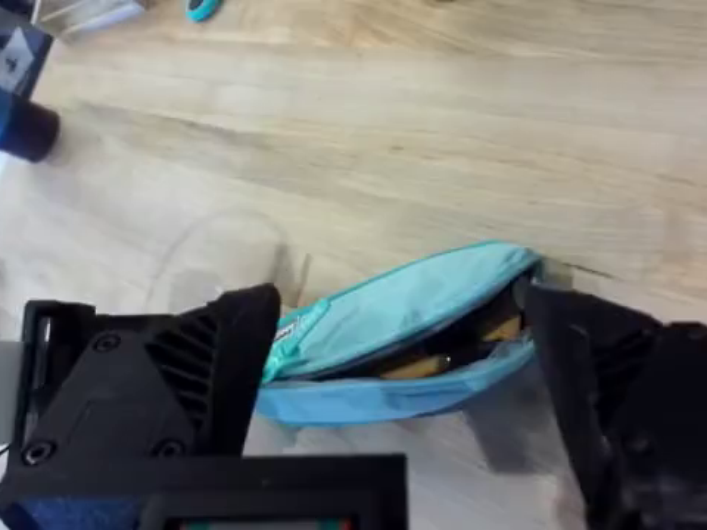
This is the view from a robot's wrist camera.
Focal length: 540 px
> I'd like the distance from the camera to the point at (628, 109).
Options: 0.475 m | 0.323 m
0.323 m
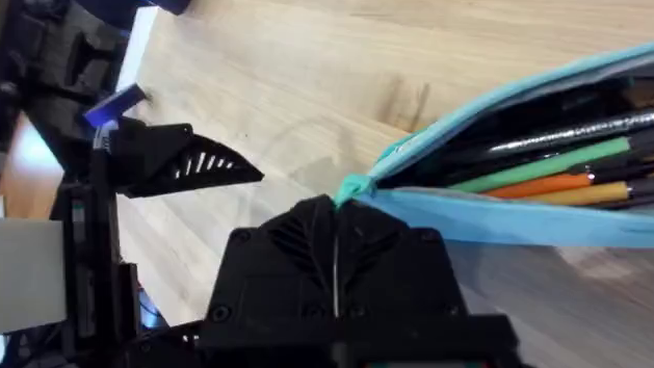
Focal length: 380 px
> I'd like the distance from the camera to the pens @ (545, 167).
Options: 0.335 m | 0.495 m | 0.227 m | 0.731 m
0.227 m
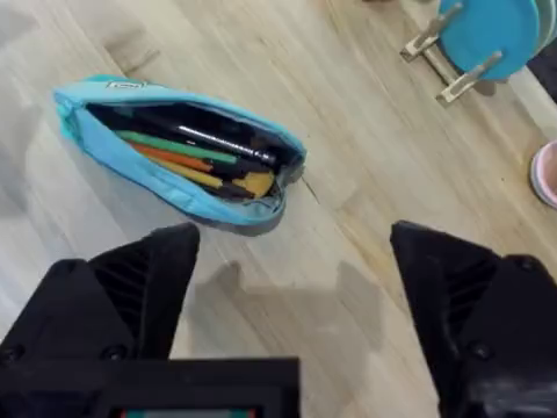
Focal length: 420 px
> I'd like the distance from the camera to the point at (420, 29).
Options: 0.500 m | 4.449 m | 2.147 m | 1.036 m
0.500 m
